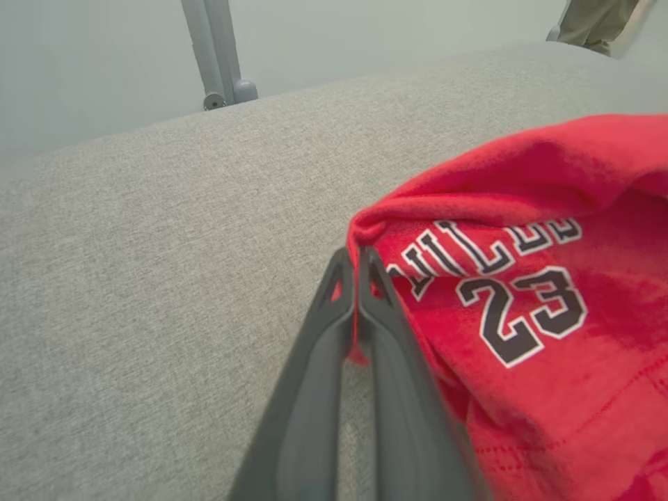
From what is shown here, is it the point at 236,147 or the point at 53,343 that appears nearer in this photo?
the point at 53,343

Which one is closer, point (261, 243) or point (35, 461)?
point (35, 461)

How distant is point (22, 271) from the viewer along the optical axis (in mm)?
175

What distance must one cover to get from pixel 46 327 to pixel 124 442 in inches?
2.77

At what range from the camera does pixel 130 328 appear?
0.513 ft

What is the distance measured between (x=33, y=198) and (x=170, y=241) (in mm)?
109

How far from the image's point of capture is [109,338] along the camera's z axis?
0.153 meters

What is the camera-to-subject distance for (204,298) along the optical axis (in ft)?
0.547

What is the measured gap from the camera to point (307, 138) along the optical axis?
0.260m

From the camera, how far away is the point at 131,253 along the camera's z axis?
7.24 inches

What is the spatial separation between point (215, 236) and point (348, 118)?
6.29 inches

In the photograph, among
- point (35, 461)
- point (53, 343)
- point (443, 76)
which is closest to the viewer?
point (35, 461)

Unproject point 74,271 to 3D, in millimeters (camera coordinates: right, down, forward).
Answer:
(-133, 11, 176)

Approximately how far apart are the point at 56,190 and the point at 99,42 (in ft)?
1.162

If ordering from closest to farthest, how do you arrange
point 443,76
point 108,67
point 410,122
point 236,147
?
1. point 236,147
2. point 410,122
3. point 443,76
4. point 108,67

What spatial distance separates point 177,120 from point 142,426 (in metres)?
0.256

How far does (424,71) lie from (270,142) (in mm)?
231

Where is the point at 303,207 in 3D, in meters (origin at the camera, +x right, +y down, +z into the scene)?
(-0.018, -0.027, 0.208)

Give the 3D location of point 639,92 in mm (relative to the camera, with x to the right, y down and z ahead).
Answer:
(350, -181, 359)

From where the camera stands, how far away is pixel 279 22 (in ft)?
1.841

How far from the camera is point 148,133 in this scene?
27.4cm

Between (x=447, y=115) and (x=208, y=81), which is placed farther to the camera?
(x=208, y=81)

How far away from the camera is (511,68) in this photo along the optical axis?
1.259ft
